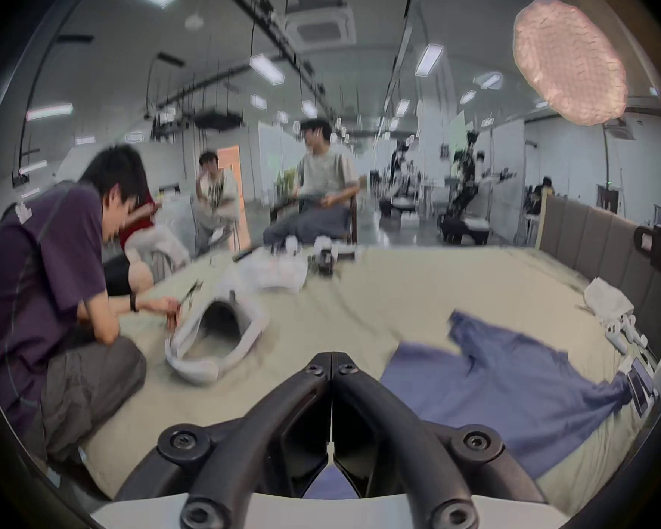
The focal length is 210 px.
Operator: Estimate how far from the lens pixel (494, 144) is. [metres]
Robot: 2.302
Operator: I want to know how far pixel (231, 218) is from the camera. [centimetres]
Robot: 210.3
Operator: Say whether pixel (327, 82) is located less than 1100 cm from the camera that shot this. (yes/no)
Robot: yes
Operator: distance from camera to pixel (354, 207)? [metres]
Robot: 1.444
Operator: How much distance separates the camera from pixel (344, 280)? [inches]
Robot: 28.2
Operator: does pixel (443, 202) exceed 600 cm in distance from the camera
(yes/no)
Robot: no
